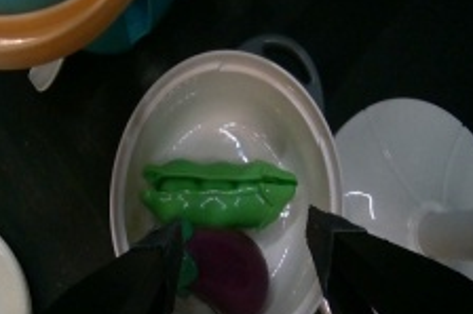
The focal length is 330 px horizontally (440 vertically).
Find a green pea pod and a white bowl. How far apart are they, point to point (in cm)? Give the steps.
Green pea pod: at (218, 194), depth ≈ 17.3 cm
White bowl: at (231, 106), depth ≈ 19.3 cm
Difference in the image plane ≈ 3.9 cm
Depth difference = 19.3 − 17.3 = 2.0 cm
Straight-line distance = √(difference in the image plane² + depth difference²) = √(3.9² + 2.0²) = 4.4 cm
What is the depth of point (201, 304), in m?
0.171
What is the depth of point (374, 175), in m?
0.207
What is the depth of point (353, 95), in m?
0.220
